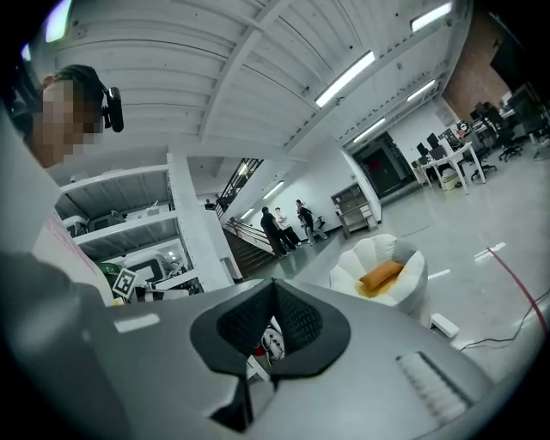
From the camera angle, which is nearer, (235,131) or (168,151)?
(168,151)

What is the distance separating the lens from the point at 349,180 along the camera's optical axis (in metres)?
3.244

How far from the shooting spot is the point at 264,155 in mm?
2619

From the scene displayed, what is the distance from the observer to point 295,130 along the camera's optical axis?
260.9cm

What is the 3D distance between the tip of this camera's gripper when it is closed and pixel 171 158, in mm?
1276

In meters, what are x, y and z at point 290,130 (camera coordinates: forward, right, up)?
(2.554, 0.331, 1.851)

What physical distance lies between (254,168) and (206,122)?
9.879 ft

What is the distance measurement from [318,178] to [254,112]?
2.732m

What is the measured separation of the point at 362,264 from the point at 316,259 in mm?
1234

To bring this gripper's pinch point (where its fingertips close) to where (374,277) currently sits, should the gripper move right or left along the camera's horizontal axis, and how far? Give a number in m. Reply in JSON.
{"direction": "right", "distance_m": 0.795}

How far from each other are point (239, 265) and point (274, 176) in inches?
117.38

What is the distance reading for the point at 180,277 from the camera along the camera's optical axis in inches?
26.51

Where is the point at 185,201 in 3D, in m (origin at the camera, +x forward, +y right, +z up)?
(1.267, -1.004, 0.142)

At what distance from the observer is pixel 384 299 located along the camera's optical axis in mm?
662

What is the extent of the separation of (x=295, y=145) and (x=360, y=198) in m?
2.192

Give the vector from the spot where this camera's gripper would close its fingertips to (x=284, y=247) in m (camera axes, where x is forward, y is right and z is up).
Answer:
(3.897, 0.292, -1.005)

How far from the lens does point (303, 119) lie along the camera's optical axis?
93.33 inches

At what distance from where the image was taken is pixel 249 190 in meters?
4.525

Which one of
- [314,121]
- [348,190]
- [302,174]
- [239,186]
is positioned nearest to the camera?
[314,121]

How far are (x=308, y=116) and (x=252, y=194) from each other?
3.128 metres

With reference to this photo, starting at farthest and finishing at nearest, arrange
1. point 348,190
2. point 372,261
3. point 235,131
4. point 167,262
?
1. point 348,190
2. point 235,131
3. point 372,261
4. point 167,262

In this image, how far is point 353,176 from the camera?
10.327 feet

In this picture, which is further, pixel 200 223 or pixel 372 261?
pixel 200 223

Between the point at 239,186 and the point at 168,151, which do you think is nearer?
the point at 168,151

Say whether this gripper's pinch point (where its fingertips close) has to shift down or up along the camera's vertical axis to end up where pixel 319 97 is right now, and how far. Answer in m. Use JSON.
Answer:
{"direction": "up", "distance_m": 1.759}

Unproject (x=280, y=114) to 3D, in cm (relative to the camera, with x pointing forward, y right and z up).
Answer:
(203.8, 8.7, 182.7)

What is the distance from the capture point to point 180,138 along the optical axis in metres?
1.488
